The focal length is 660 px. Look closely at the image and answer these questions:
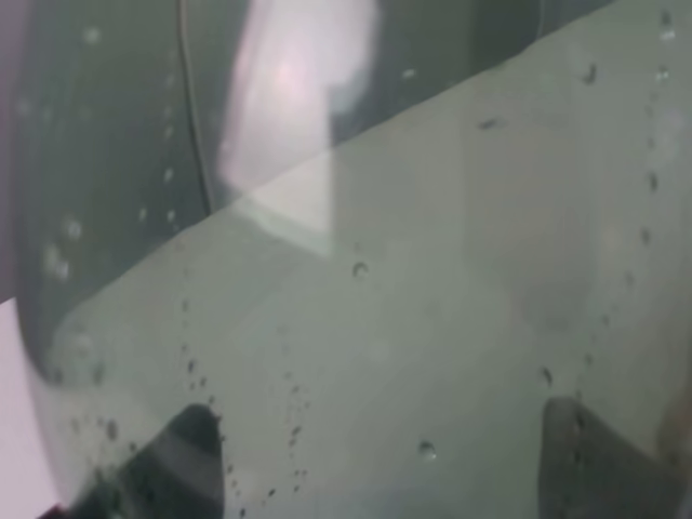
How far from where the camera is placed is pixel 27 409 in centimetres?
23.6

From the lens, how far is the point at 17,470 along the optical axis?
0.22 meters
